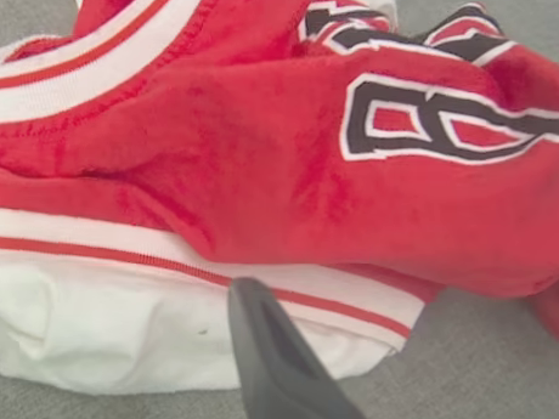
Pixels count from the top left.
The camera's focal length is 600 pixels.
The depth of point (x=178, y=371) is 17 centimetres.
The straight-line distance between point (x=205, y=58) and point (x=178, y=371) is 10 centimetres.
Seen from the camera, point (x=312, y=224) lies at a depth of 18 centimetres.
